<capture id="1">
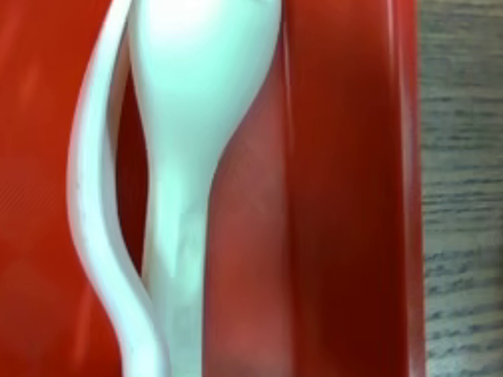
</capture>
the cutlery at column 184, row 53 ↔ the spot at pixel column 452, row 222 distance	7 centimetres.
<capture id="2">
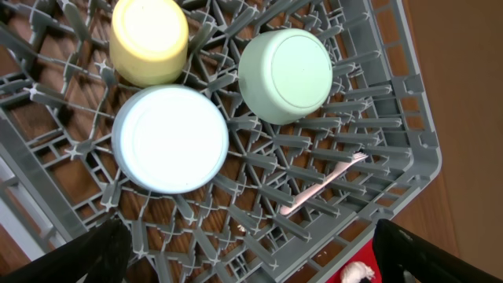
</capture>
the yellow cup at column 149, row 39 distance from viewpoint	21 centimetres.
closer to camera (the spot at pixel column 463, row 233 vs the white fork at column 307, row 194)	The white fork at column 307, row 194.
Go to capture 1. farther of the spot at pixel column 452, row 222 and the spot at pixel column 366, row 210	The spot at pixel column 452, row 222.
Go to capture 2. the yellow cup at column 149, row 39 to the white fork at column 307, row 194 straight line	28 centimetres.
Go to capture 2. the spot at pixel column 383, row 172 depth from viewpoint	39 centimetres.
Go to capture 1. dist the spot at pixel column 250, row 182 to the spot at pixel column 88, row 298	3 centimetres.
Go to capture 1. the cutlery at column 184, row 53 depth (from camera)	10 centimetres.
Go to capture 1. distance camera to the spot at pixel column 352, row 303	11 centimetres.
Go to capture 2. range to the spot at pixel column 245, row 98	31 centimetres.
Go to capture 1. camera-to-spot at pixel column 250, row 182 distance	11 centimetres.
